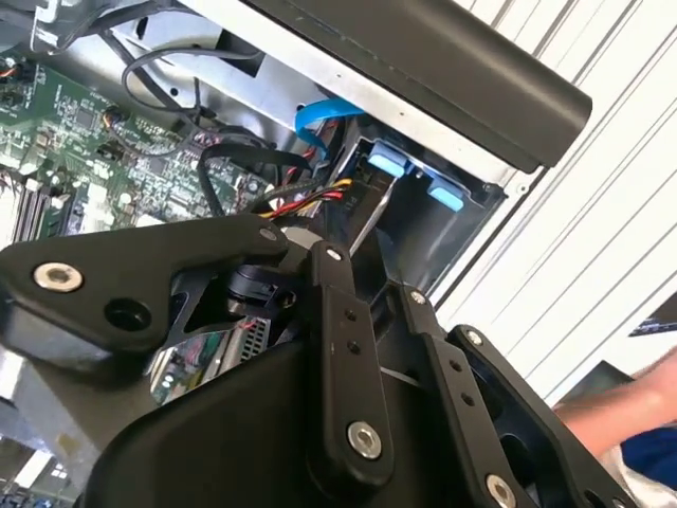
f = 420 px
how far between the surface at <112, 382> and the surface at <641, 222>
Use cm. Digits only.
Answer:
42
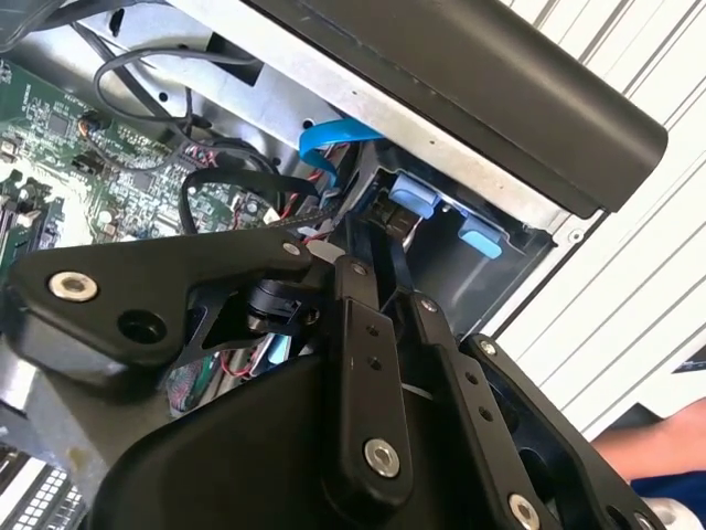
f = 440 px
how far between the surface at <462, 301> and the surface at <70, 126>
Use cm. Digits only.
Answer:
27
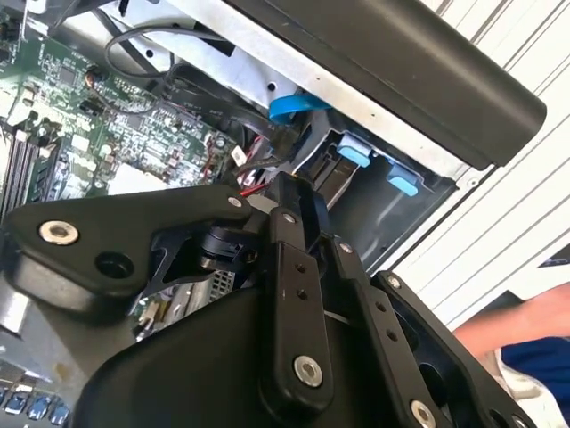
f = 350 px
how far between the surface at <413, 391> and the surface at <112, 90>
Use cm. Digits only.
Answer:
31
